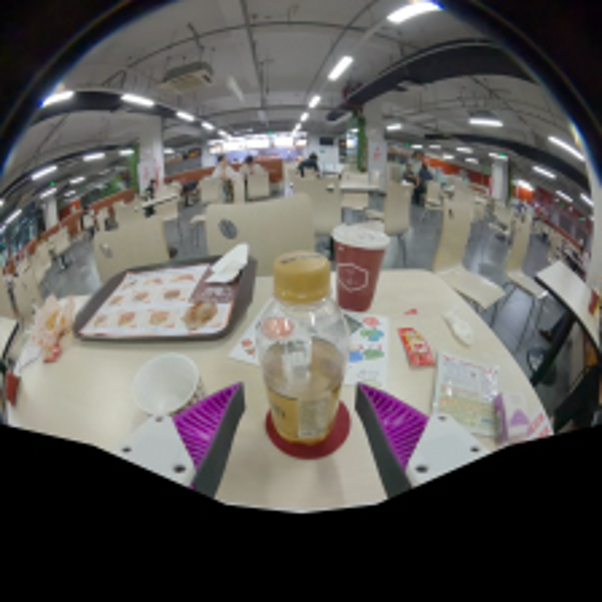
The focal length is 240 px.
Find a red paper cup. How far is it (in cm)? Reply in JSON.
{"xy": [358, 251], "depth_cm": 31.4}
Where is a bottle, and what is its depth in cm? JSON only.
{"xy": [302, 339], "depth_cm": 11.8}
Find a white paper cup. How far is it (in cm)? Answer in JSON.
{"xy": [165, 382], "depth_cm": 21.3}
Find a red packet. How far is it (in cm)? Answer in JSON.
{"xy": [417, 353], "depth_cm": 30.0}
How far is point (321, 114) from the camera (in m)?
5.481
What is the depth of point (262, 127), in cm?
585.0
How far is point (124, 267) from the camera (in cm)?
65.7
